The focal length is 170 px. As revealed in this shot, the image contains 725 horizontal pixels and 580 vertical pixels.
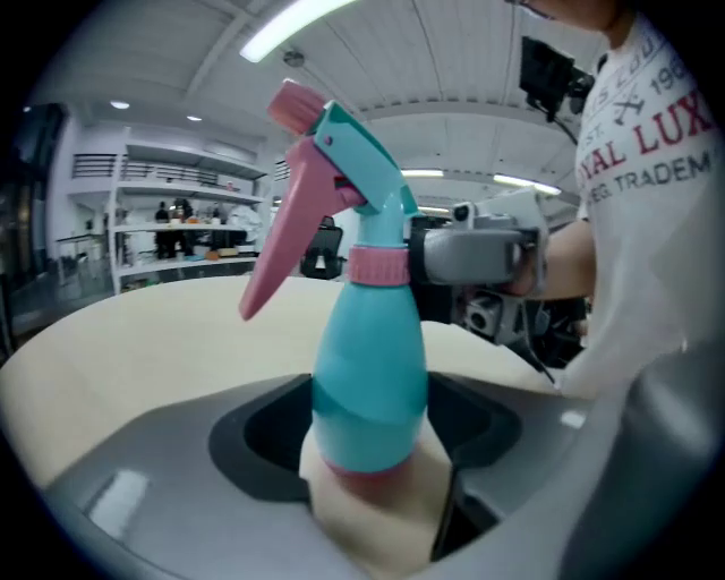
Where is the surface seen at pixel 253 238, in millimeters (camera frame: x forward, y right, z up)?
(1953, -1477, 688)

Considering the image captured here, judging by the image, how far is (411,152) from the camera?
8.843 feet

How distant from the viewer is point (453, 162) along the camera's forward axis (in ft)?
8.884

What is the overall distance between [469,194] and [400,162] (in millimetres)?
2277

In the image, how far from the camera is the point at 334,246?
2040 mm

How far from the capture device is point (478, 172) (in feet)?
9.208

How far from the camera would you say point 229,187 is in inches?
59.70

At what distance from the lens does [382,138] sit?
239.4 centimetres

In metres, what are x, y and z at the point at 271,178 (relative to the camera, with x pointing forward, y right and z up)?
(2.007, -1.356, 1.614)

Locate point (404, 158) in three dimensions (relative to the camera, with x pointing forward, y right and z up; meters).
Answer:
(2.955, 0.797, 2.737)

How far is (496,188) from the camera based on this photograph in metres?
3.148

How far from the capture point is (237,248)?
185.6 cm

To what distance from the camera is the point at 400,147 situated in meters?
2.601
